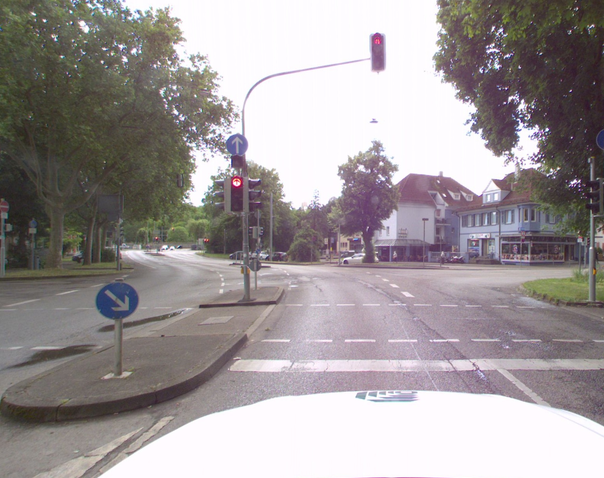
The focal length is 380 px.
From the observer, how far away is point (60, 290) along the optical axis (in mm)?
17845

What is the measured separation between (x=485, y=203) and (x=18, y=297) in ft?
151

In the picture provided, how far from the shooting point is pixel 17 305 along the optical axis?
527 inches

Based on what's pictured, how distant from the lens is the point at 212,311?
10151mm

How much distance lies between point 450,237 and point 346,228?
26.1 m

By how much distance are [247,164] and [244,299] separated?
3.74 meters

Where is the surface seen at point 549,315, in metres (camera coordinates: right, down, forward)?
(5.85, 1.78, 7.99)

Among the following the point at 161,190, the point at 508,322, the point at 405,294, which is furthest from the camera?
the point at 161,190

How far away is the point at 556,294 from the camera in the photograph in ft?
33.6

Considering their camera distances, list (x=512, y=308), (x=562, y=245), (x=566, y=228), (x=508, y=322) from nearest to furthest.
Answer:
(x=508, y=322) → (x=512, y=308) → (x=566, y=228) → (x=562, y=245)

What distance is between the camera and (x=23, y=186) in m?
32.1

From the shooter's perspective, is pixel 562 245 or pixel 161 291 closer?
pixel 161 291

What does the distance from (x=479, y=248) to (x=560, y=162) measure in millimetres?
34960

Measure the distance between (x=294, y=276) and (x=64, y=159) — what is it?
799 inches

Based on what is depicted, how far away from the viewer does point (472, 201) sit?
50441 mm

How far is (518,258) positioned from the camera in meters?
39.9

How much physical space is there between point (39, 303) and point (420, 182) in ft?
181

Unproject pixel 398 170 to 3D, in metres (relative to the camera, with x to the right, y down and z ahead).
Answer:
(9.00, -6.19, 34.05)

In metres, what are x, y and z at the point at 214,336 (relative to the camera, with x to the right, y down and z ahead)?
(-1.30, 1.53, 6.46)

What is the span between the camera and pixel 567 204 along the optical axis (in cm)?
1232

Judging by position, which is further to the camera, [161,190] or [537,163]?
[161,190]

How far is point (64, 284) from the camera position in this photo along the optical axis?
20.9 meters
